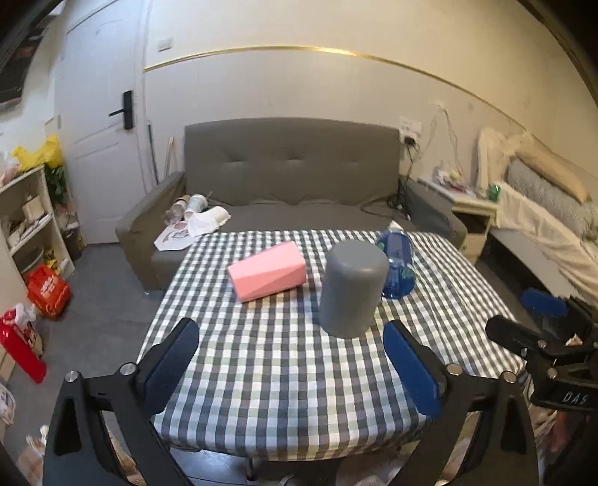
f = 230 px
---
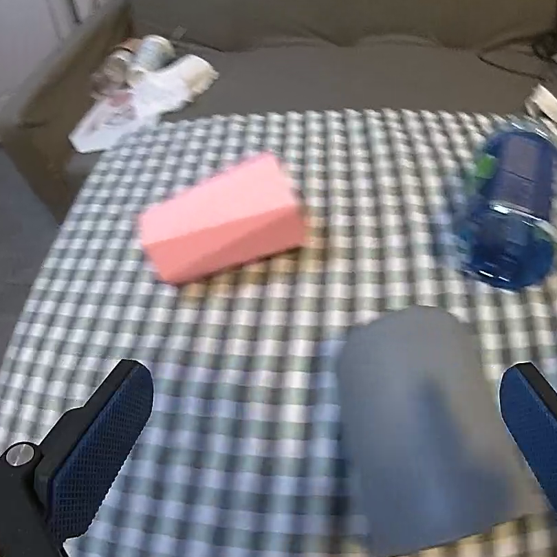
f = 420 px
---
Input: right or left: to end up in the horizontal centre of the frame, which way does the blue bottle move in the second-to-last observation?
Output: left
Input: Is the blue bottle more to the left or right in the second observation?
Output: right
